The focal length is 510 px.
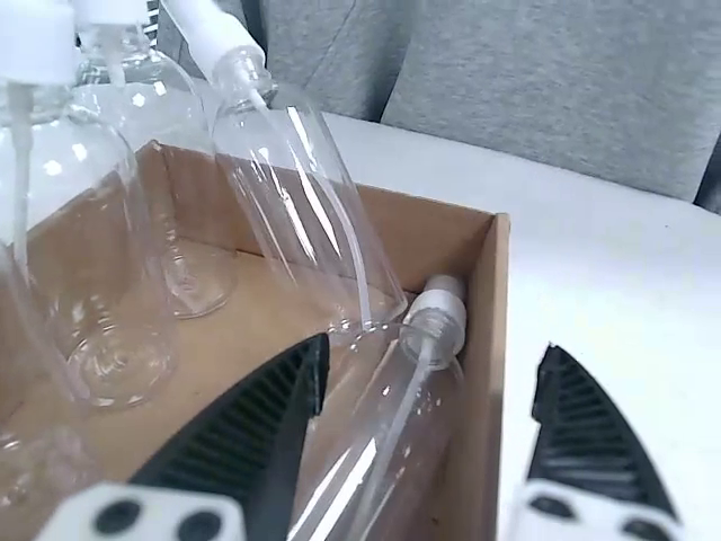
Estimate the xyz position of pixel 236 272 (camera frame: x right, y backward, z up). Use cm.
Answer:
(-6.1, -23.1, -0.1)

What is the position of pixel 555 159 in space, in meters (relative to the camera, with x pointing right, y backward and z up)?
(0.116, -0.321, 0.070)

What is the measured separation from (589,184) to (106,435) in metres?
0.278

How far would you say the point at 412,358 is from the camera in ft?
0.636

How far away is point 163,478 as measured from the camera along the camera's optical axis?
0.258ft

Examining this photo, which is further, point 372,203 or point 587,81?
point 587,81

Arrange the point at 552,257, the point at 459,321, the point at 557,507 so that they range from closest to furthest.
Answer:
the point at 557,507
the point at 459,321
the point at 552,257

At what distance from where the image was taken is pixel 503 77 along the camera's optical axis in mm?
305

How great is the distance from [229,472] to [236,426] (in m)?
0.010

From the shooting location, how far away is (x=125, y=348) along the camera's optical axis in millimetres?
192

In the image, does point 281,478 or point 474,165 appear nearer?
point 281,478

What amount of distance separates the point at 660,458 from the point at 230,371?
0.158 m

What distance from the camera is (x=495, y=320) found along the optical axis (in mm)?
145

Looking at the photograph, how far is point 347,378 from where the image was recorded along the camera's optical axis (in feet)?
0.625

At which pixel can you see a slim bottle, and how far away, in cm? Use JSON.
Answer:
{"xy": [394, 428], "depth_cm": 17.5}

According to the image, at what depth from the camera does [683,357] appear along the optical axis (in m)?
0.214

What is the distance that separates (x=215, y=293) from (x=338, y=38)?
223 millimetres

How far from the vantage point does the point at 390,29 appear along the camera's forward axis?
0.335 m
